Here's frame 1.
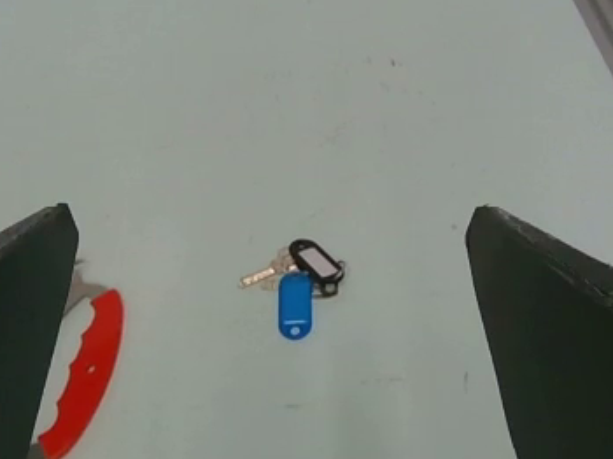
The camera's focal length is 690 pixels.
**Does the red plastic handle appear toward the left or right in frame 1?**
left

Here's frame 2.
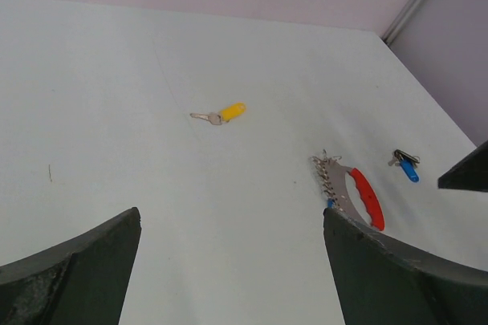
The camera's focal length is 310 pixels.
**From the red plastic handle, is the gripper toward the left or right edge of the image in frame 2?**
left

